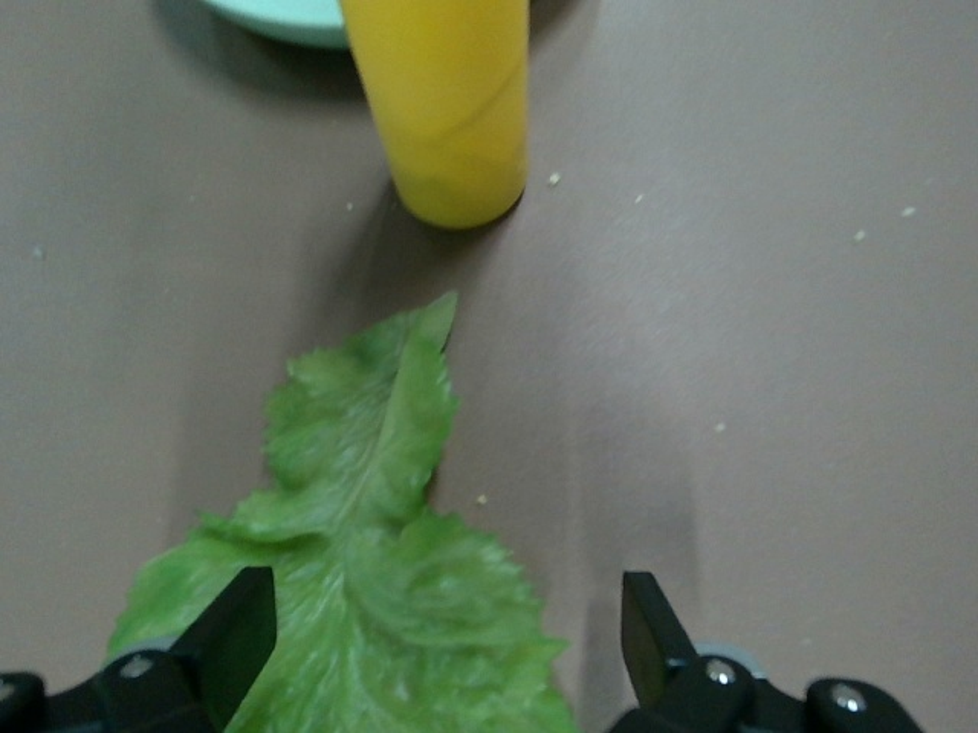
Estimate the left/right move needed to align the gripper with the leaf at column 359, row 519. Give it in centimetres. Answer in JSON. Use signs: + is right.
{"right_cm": -2.5}
